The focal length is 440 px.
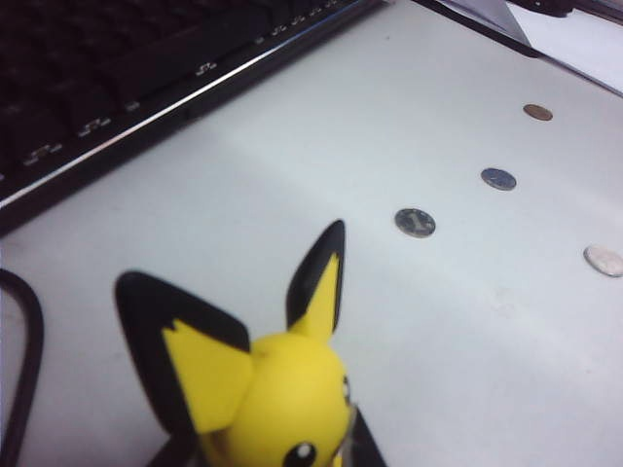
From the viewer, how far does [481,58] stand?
368 millimetres

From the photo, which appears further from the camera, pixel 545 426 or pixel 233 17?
pixel 233 17

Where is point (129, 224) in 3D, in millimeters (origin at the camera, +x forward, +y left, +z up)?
(170, 73, 4)

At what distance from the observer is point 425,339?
15.5 cm

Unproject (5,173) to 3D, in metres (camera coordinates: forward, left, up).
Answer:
(0.150, 0.107, 0.021)

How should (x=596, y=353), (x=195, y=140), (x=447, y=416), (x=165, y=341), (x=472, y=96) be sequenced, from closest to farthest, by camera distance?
(x=165, y=341) < (x=447, y=416) < (x=596, y=353) < (x=195, y=140) < (x=472, y=96)

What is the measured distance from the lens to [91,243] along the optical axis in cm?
16.0

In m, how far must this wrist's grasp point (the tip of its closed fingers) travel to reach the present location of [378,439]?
0.05

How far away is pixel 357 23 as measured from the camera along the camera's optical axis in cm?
37.6

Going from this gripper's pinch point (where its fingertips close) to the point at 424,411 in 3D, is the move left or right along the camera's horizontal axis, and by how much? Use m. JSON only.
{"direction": "right", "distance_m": 0.041}

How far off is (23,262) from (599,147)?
0.32 m

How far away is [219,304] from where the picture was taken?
5.92 inches

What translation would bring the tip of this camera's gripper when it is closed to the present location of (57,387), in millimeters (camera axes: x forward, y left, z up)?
(27, 63, -4)

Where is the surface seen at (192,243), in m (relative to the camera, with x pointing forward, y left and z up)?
(0.168, 0.048, -0.003)

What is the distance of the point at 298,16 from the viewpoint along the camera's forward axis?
0.29 meters

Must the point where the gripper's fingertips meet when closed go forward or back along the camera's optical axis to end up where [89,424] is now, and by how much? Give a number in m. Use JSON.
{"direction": "forward", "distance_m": 0.022}

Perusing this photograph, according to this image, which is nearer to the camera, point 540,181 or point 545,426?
point 545,426

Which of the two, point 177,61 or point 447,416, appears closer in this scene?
point 447,416

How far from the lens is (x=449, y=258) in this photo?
18.7cm

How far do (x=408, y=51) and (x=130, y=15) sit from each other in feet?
0.70

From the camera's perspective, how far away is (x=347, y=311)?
15.7 cm

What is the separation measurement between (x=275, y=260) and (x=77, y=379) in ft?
0.24

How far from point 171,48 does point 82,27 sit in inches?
1.52

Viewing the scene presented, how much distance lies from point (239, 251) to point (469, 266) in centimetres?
9.5

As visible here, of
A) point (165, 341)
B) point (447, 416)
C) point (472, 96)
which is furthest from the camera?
point (472, 96)

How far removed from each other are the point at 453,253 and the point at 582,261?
63mm

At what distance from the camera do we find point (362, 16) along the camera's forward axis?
39.3 centimetres
